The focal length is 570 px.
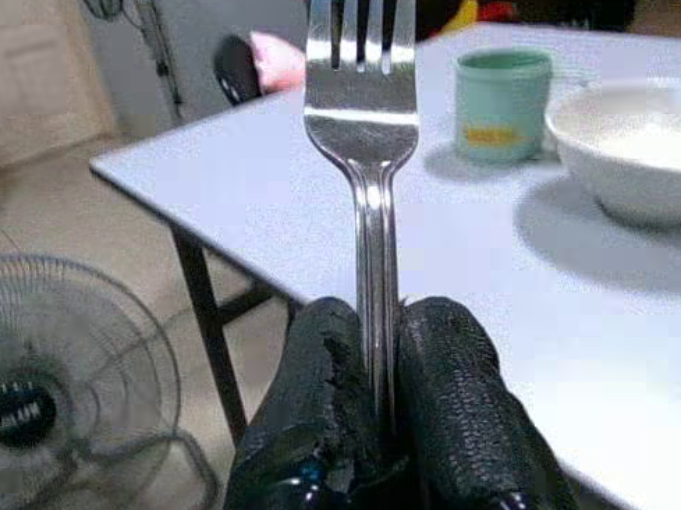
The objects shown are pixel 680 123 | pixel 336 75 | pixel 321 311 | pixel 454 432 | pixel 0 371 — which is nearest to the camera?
pixel 454 432

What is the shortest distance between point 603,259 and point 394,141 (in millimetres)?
281

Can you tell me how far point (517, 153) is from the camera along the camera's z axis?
467 millimetres

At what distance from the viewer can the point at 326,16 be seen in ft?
0.404

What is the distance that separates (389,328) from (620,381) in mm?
229

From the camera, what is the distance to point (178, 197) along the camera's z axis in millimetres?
507

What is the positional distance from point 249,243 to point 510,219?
0.618 ft

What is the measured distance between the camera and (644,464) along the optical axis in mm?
236

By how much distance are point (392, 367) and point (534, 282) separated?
27.7 centimetres

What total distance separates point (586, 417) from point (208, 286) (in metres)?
0.496

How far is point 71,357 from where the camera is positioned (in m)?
0.832

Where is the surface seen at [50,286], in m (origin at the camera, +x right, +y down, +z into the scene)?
(-0.428, 0.047, 0.832)

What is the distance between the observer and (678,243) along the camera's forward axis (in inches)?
14.08

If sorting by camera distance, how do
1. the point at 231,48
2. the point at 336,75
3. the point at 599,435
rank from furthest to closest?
the point at 231,48 → the point at 599,435 → the point at 336,75

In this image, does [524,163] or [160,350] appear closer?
[524,163]

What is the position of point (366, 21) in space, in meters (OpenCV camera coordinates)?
(0.006, -0.050, 0.124)

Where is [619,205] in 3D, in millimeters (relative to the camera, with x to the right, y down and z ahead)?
(169, -30, 347)

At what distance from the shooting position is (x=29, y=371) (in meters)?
0.804

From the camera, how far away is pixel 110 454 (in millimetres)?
866

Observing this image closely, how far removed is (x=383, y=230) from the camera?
4.06 inches

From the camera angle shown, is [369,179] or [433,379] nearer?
[433,379]

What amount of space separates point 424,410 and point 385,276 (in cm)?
3.2

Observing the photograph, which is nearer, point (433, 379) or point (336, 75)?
point (433, 379)
